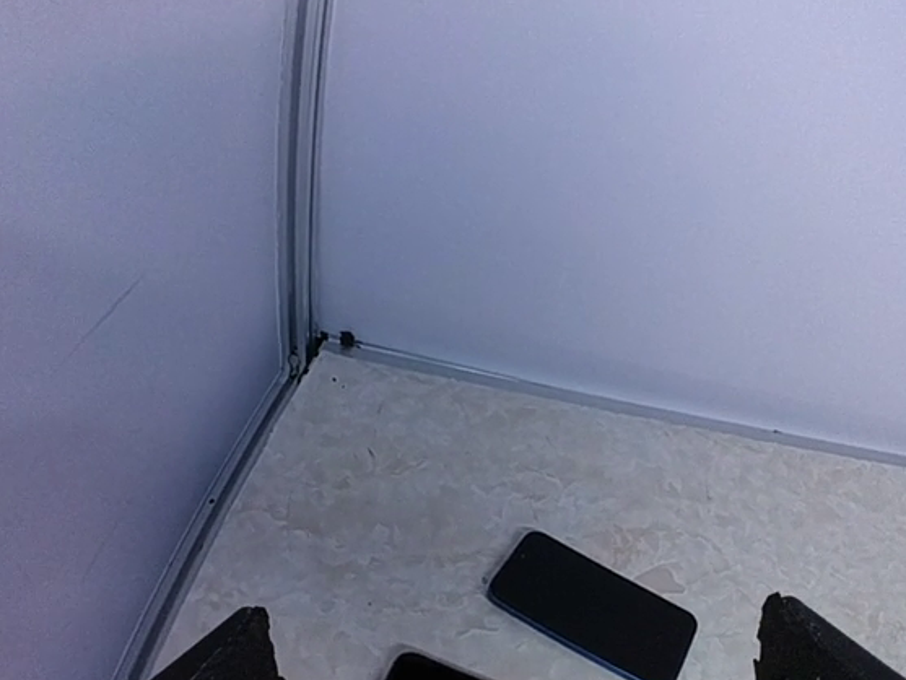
Query: My fingers vs the phone at (578, 601): how far apart, left to right? Give it in inches. Roughly is fine.
Result: Seen from the wrist camera, the phone at (578, 601) is offset from the fingertips by 2 in to the right.
Query: So how far away from us is the phone at (578, 601) in this picture? Give it in inches. Roughly is fine.
Result: The camera depth at the phone at (578, 601) is 15 in.
